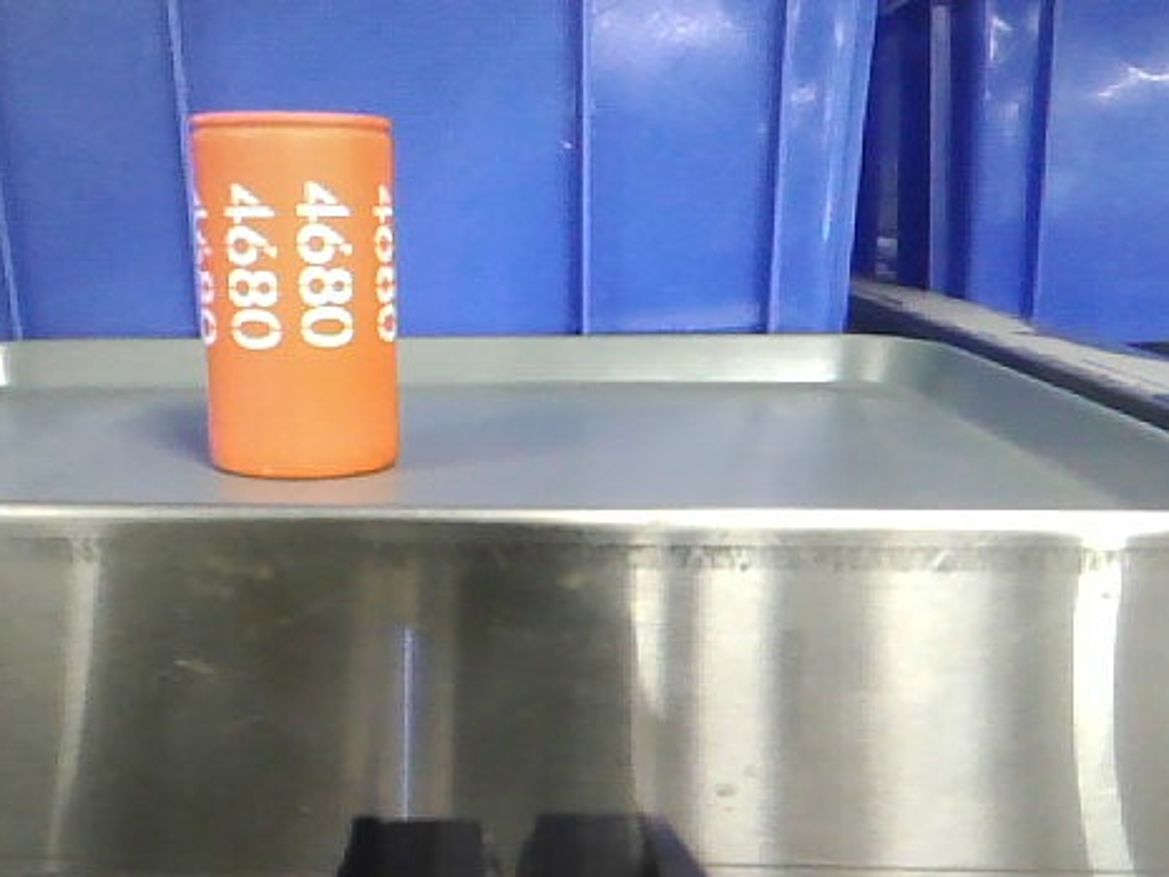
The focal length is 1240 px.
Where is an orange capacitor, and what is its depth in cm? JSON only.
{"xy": [297, 287], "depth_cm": 27.6}
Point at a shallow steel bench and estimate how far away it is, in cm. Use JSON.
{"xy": [697, 682], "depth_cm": 19.2}
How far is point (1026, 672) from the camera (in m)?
0.191
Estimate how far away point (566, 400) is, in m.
0.399
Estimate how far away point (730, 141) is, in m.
0.429
